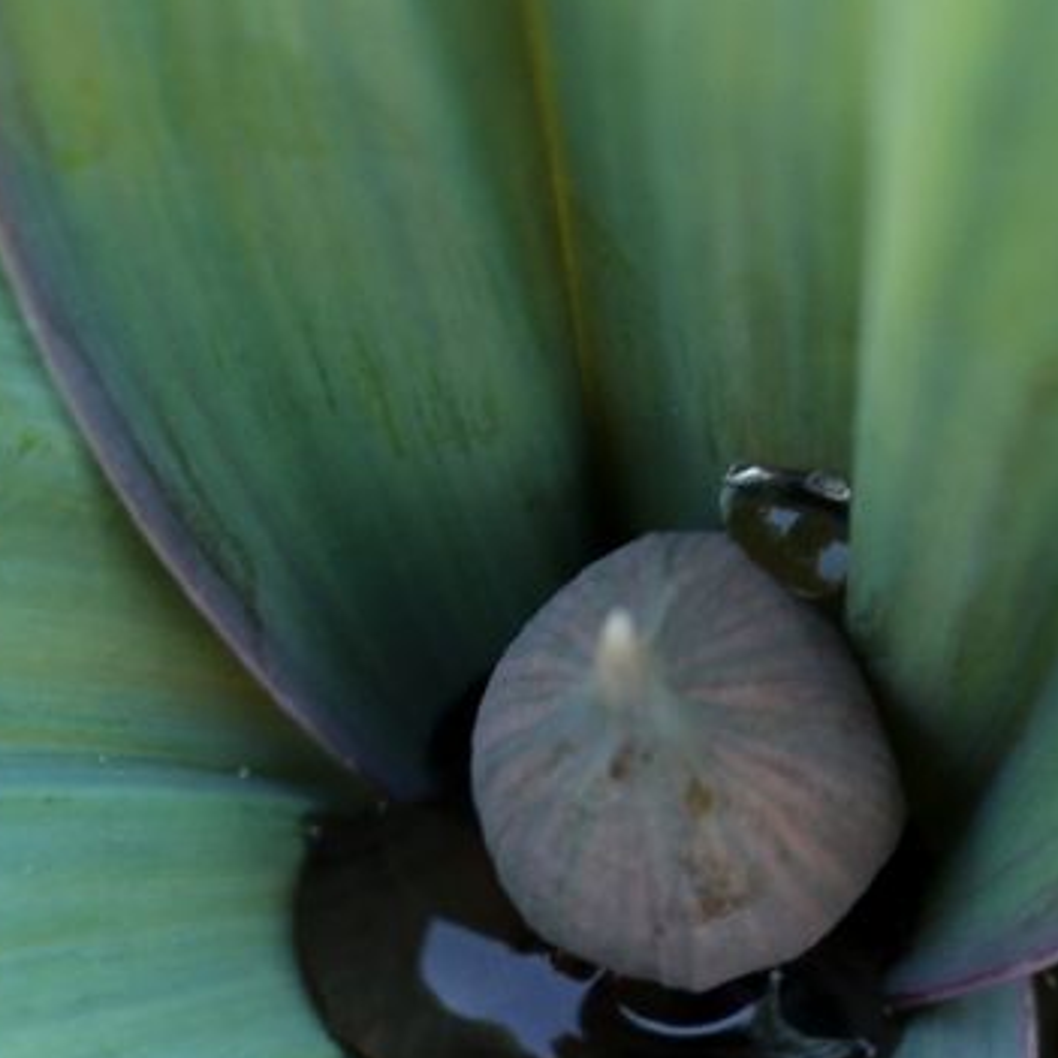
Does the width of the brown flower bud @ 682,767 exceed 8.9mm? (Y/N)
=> Y
